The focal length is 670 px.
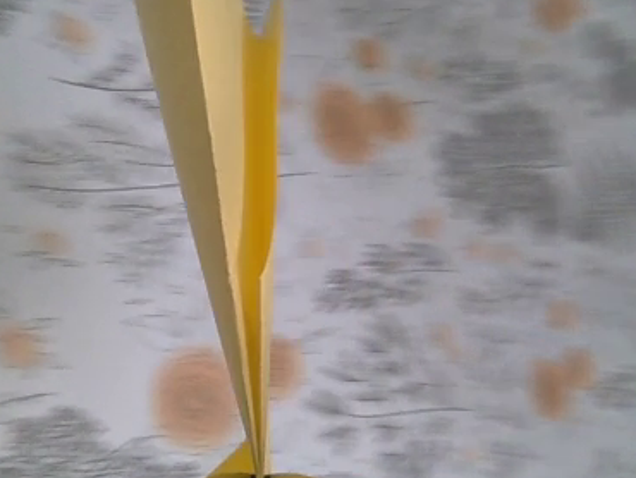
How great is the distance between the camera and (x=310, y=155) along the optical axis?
350 millimetres

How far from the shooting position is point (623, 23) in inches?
25.79

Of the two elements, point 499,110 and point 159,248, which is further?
point 499,110

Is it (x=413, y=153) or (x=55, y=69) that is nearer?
(x=55, y=69)

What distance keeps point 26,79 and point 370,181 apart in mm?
190

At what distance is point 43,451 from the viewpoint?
230 millimetres

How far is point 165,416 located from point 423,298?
17.4cm

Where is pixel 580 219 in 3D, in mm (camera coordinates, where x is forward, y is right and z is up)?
(522, 194, 14)

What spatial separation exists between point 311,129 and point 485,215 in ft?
0.479

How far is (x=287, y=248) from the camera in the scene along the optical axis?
1.072ft

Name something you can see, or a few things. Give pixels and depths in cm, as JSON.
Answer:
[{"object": "paper", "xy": [205, 136], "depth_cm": 9.3}]

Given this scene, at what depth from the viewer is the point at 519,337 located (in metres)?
0.436

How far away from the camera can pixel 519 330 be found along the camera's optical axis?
0.438 meters

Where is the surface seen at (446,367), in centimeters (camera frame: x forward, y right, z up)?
(38.4, 7.1, -7.2)

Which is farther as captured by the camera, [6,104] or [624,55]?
[624,55]

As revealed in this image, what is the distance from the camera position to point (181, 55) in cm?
9.5

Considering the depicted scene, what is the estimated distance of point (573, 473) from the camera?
44.3 centimetres

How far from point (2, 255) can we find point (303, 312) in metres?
0.143
